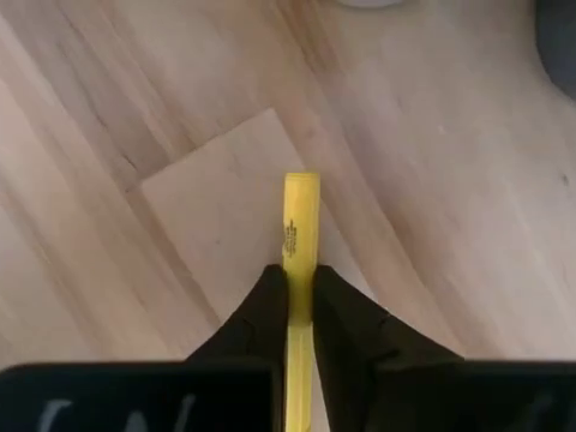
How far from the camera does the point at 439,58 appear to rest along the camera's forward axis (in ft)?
0.345

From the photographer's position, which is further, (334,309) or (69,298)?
(69,298)

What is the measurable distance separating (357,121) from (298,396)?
0.079m

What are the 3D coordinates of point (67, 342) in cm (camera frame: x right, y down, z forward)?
(-6.6, 3.8, 11.2)

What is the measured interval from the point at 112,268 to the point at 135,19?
6.7cm

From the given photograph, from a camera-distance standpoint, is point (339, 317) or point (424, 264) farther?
point (424, 264)

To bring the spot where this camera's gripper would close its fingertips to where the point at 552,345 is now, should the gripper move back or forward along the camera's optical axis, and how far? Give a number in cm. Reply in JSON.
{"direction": "forward", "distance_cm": 1.8}

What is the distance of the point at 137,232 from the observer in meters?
0.107

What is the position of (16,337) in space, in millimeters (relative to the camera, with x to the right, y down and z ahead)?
(-81, 36, 110)

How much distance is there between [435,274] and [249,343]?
0.075 meters

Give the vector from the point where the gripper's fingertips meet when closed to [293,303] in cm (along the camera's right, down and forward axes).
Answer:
(-0.3, 0.3, -0.5)

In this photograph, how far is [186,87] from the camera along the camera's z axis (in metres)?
0.100

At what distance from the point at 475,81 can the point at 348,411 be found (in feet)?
0.295

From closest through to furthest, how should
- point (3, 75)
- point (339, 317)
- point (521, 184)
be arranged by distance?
1. point (339, 317)
2. point (3, 75)
3. point (521, 184)

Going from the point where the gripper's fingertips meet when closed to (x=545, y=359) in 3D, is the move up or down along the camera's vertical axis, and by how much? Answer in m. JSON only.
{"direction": "down", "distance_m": 0.026}

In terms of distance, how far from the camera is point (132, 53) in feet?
0.319

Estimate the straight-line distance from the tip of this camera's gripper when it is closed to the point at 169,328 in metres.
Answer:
0.042

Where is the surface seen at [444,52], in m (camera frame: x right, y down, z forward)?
(0.041, -0.043, 0.105)

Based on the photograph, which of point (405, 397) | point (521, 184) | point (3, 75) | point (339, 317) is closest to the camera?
point (405, 397)

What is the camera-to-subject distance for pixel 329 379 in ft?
0.274

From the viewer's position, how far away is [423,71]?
105 millimetres

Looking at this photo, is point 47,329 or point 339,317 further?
point 47,329

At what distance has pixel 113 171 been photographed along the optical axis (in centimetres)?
10.3

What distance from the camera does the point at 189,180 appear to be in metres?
0.106

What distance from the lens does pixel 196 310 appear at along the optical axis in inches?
4.49

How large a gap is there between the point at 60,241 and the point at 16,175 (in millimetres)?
21

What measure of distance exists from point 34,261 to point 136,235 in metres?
0.030
